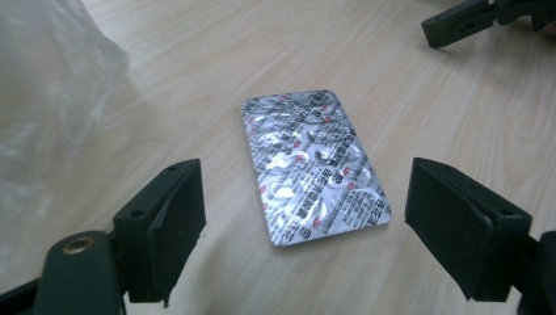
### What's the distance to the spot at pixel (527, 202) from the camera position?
148 millimetres.

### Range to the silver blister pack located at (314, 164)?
140 millimetres.

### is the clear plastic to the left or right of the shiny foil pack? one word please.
left

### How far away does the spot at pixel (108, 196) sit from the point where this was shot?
132 millimetres.

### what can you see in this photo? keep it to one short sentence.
a silver blister pack, a sheet of clear plastic, black gripper fingers and a black object at the top right.

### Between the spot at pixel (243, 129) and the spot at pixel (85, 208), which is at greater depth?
The spot at pixel (243, 129).

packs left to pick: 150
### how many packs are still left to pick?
150 packs

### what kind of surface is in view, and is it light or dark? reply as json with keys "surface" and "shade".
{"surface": "wood-grain", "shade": "light"}

